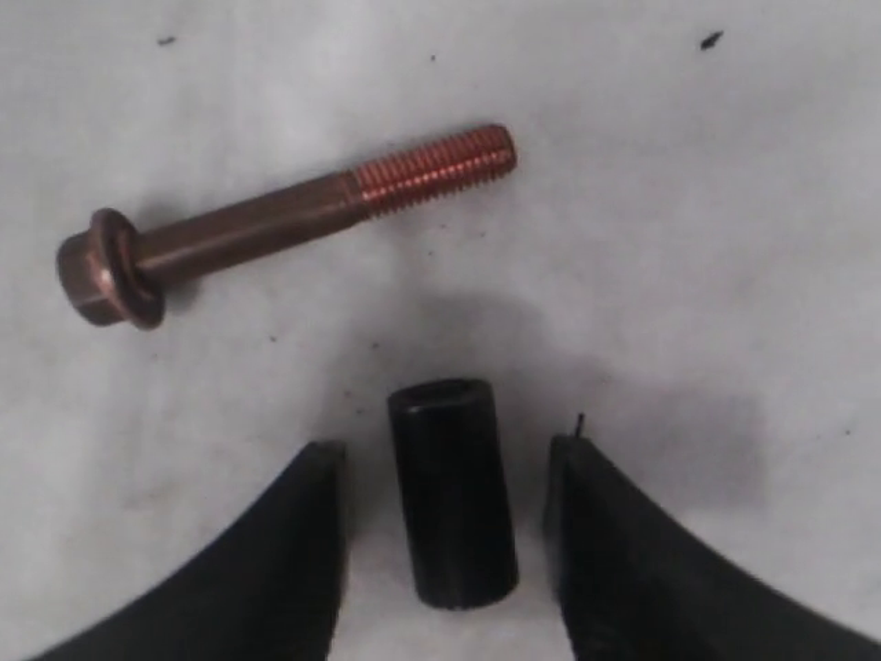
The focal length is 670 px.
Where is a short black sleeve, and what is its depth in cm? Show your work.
Location: (454, 496)
Edges: (437, 380), (471, 609)
Size in the image = √((471 − 437)² + (609 − 380)²) = 232 px
Actual size ≈ 3.8 cm
Distance = focal length × actual size / size in the image = 670 × 3.8 / 232 = 11.0 cm
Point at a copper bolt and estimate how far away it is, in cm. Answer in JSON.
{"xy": [276, 227], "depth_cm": 11.4}
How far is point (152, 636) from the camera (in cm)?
6.4
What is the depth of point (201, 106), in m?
0.124
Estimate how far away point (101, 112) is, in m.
0.123
